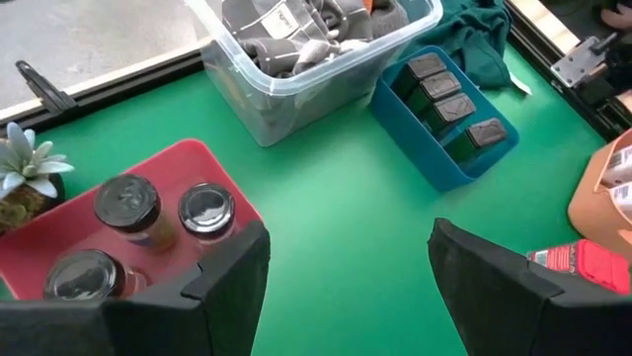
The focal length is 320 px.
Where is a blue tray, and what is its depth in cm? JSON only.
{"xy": [446, 174], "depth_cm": 41.7}
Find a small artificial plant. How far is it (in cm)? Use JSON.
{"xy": [30, 167], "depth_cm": 25.2}
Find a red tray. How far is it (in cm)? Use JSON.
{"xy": [66, 230], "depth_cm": 29.3}
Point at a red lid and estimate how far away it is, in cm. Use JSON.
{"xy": [602, 266], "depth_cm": 36.2}
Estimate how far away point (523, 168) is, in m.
0.50
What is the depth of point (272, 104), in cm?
31.5
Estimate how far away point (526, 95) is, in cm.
57.2
